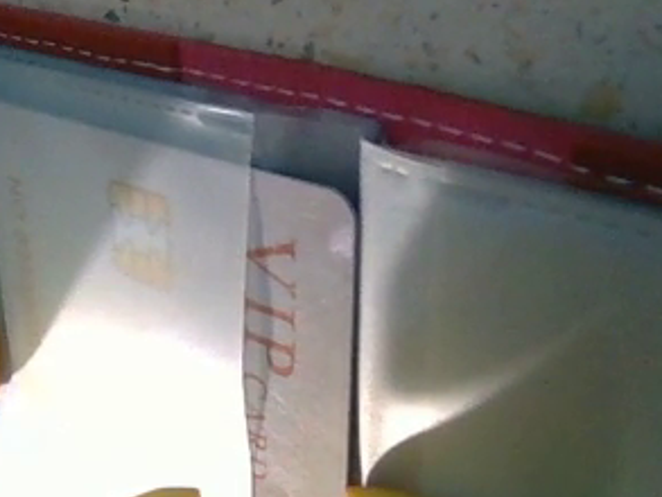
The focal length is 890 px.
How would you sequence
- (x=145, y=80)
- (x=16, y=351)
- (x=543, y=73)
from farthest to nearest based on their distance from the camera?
1. (x=16, y=351)
2. (x=145, y=80)
3. (x=543, y=73)

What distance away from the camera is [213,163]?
89 millimetres

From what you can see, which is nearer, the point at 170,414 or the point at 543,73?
the point at 543,73

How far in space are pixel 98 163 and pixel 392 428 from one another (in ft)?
0.142

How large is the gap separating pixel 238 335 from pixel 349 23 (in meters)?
0.035

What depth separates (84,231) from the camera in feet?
0.340

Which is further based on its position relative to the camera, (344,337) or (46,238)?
(46,238)

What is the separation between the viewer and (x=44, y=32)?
0.334ft

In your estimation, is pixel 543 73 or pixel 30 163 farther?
pixel 30 163

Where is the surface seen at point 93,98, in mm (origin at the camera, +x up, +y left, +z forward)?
(17, 26, 95)

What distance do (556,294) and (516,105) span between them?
0.016 meters

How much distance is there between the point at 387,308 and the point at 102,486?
0.198ft

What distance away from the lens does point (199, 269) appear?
95 millimetres

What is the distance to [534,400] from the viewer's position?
0.258 feet

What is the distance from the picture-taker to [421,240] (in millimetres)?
79

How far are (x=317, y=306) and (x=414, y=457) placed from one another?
0.018 meters

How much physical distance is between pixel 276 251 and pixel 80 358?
0.039 meters

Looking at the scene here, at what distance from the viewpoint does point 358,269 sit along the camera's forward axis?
0.084 meters

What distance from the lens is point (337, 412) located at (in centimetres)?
9.2

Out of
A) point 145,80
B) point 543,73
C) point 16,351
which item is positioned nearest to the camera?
point 543,73

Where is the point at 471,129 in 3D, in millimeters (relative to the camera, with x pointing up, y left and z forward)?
(10, -12, 76)

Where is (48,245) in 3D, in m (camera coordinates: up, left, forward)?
(0.000, 0.035, 0.109)

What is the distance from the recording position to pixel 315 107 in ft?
0.273
